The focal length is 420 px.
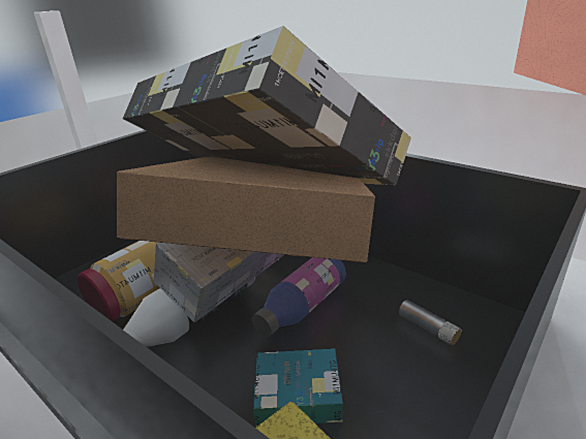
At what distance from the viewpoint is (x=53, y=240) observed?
1.984 ft

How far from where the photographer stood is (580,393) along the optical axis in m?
0.405

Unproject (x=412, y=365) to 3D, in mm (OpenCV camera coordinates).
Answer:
(128, 155, 443)

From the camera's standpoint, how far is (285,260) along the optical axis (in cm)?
62.8

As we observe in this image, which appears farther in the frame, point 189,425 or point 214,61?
point 214,61

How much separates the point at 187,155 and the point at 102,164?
15.4cm

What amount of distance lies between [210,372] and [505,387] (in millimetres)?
316

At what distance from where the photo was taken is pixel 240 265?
1.503 feet

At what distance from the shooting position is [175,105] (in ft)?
1.360

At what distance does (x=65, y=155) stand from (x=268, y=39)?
40.2 centimetres

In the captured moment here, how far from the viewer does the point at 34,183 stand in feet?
1.856

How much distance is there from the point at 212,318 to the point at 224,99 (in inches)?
11.37

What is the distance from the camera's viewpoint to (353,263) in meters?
0.611

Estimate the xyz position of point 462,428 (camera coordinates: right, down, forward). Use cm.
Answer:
(15.4, 19.0, 37.7)

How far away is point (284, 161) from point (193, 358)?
0.242 metres

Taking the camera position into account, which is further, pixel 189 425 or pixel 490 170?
pixel 490 170

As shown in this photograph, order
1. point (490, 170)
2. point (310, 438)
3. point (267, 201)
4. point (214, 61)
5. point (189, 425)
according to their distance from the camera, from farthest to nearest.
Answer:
point (490, 170) > point (214, 61) > point (310, 438) > point (267, 201) > point (189, 425)

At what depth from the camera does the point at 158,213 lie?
31.7cm

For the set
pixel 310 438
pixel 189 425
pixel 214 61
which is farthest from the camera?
pixel 214 61

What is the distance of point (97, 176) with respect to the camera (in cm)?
63.0

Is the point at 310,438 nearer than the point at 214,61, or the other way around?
the point at 310,438

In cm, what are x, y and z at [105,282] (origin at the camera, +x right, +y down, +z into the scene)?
(-21.8, 7.3, 49.5)

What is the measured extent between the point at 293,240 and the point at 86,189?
43.6cm
